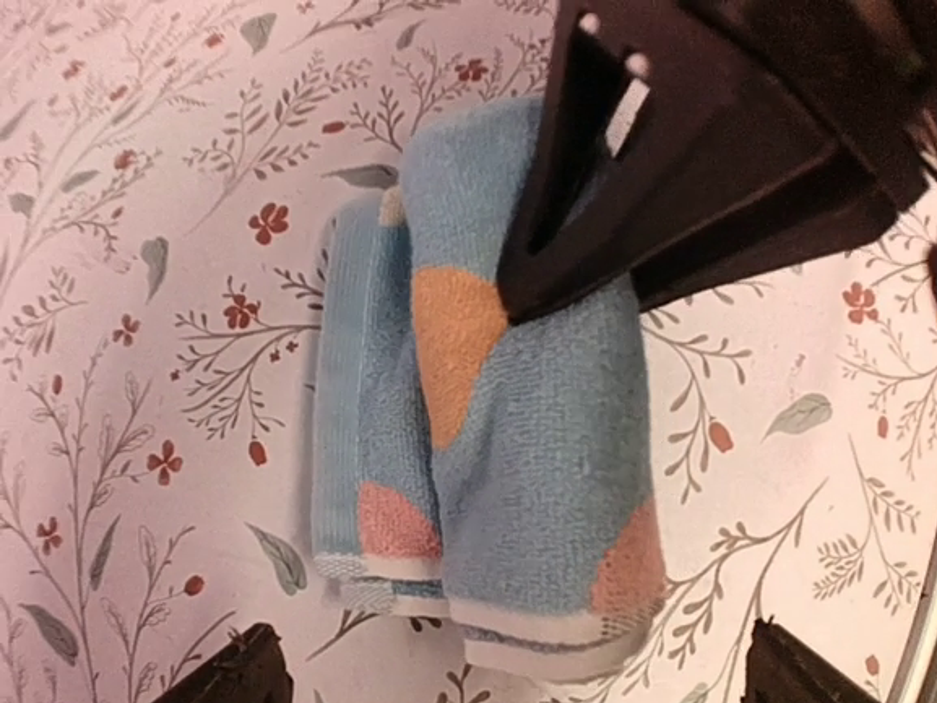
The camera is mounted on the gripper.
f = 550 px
How far back from the lens is the towel at (x=484, y=486)? (in meters)
0.110 m
Gripper aimed at the towel at (x=484, y=486), within 0.05 m? Return a boolean.
True
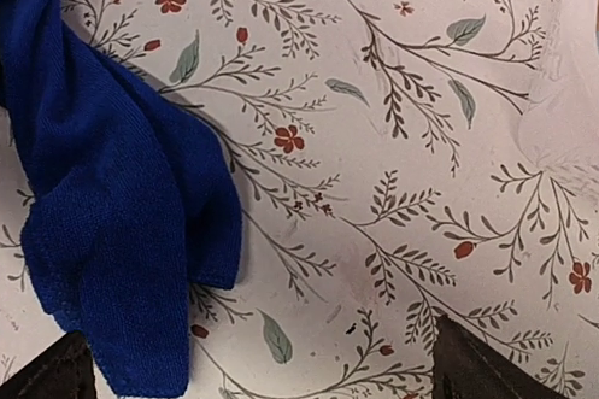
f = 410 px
How far back from the lens is the white basket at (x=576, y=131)? (in meters)
0.123 m
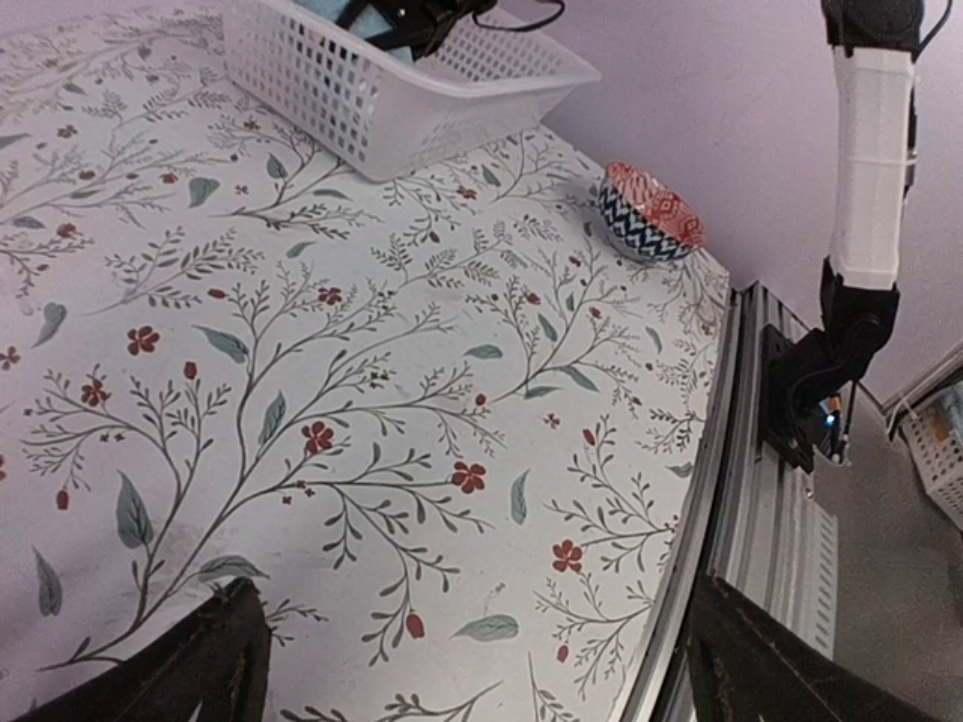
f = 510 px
How far back from the lens is the light-blue towel at (x=369, y=23)? (in meters)
0.315 m
